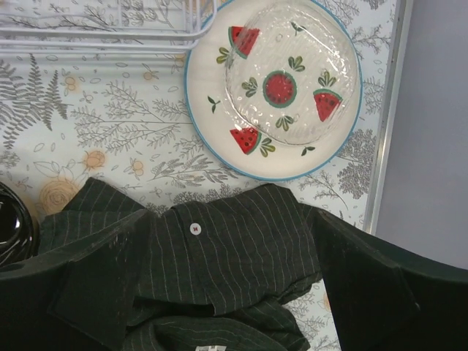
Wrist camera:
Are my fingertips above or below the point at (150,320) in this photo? above
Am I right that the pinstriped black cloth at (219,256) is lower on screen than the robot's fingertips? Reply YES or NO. YES
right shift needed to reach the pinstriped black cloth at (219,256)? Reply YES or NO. NO
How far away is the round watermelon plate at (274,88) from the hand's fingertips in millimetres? 221
